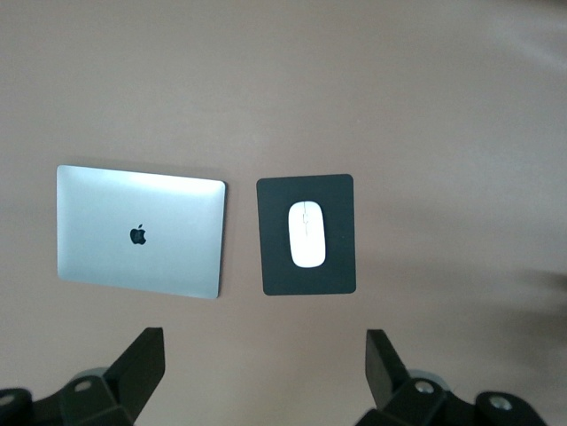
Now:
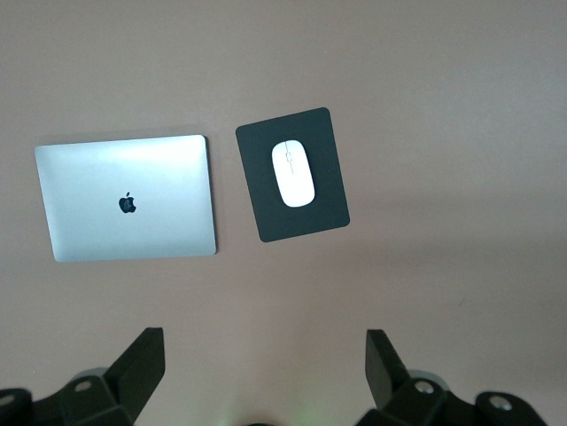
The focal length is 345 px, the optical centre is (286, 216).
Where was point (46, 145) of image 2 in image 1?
[69, 166]
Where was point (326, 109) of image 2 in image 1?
[350, 176]
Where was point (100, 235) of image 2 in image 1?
[106, 260]
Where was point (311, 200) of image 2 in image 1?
[320, 263]
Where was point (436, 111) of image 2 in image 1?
[460, 196]
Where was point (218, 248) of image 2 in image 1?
[220, 292]
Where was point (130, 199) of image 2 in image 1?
[142, 231]
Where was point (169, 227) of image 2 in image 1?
[175, 265]
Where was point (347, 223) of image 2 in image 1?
[353, 291]
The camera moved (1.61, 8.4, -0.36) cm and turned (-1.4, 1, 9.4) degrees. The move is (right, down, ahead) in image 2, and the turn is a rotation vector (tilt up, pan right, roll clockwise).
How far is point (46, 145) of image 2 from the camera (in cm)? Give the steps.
Match in image 1: (69, 166)
Lens distortion: small
With the camera's turn undone = (69, 166) rotated by (1.4, -1, -9.4) degrees = (54, 194)
Disparity in y = 194 - 145 = 49 px
Pixels from centre = 194 - 216 = -22 px
Depth = (focal length * move down - pixels from centre * move ahead) / disparity = (345 * 8.4 - (-22) * (-0.36)) / 49 = (2898 - 7.92) / 49 = 2890.08 / 49 = 59.0 cm
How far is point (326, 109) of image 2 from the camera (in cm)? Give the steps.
Match in image 1: (350, 176)
Lens distortion: small
With the camera's turn undone = (350, 176) rotated by (1.4, -1, -9.4) degrees = (336, 158)
Disparity in y = 158 - 109 = 49 px
Pixels from centre = 158 - 216 = -58 px
Depth = (focal length * move down - pixels from centre * move ahead) / disparity = (345 * 8.4 - (-58) * (-0.36)) / 49 = (2898 - 20.88) / 49 = 2877.12 / 49 = 58.7 cm
